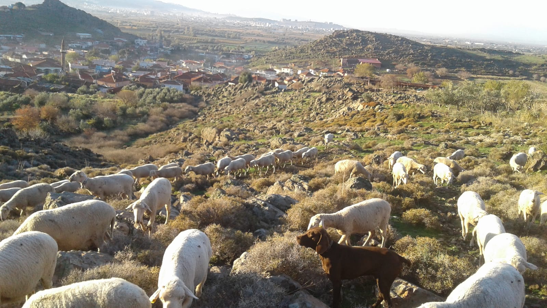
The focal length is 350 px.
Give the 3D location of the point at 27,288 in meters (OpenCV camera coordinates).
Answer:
(-4.03, 2.19, 5.71)

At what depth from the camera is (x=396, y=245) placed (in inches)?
317

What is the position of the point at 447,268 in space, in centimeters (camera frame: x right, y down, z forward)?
(330, 217, 664)

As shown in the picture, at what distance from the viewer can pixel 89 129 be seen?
42188 mm

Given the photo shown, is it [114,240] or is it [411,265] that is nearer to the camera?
[411,265]

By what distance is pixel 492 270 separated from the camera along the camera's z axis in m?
5.43

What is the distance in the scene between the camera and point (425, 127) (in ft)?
96.3

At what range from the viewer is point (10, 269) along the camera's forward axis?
18.0 ft

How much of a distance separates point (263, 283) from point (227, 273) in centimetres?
120

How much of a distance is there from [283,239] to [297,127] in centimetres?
2927

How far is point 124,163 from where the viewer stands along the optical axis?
97.5 feet

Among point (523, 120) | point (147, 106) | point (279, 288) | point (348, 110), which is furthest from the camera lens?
point (147, 106)

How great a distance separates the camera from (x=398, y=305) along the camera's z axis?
591cm

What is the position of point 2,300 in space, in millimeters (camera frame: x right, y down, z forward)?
(-4249, 2298, 5480)

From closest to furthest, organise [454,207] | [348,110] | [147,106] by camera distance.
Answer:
1. [454,207]
2. [348,110]
3. [147,106]

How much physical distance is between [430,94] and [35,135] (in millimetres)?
41935

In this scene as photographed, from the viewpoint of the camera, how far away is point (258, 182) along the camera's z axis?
16.6 meters

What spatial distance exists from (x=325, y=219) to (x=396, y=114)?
2885 cm

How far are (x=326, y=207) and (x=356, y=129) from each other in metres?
21.8

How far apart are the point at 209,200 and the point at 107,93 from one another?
62.3 meters

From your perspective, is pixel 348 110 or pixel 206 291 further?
pixel 348 110

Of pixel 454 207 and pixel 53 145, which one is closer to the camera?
pixel 454 207

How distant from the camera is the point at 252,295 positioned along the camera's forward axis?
18.7 feet
